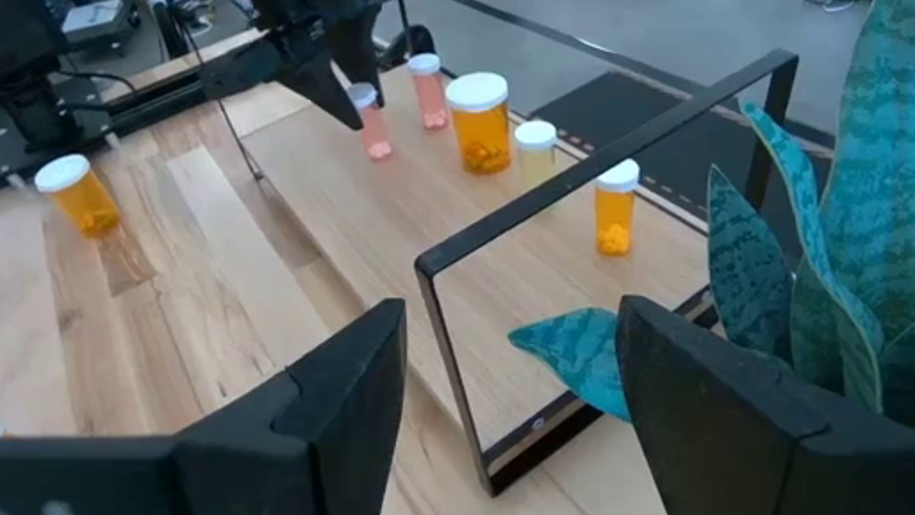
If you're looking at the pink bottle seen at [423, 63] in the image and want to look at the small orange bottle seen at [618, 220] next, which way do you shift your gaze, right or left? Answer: right
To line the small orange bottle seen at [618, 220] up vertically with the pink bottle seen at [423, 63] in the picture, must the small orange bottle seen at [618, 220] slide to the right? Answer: no
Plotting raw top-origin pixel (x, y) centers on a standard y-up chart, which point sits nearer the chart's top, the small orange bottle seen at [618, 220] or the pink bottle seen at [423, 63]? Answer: the small orange bottle
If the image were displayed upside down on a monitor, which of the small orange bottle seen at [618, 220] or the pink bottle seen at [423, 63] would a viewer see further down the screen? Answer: the pink bottle
